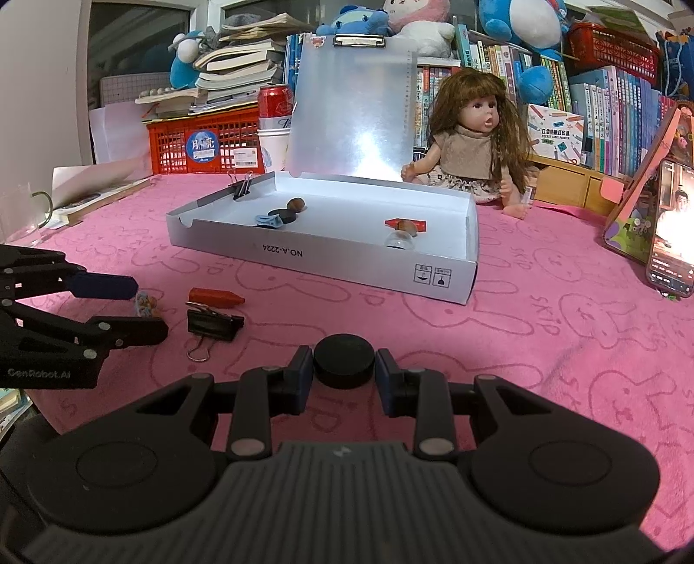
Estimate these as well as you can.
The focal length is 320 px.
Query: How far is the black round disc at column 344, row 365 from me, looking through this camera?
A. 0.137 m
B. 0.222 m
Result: A
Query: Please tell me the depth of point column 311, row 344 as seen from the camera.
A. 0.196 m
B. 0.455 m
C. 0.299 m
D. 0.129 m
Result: A
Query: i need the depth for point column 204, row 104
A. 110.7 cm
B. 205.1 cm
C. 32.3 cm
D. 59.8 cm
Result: D
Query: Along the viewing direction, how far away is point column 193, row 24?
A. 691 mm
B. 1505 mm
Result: A
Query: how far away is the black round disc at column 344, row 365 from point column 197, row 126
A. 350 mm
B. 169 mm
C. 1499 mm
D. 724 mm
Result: D
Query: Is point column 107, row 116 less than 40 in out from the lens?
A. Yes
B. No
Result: A
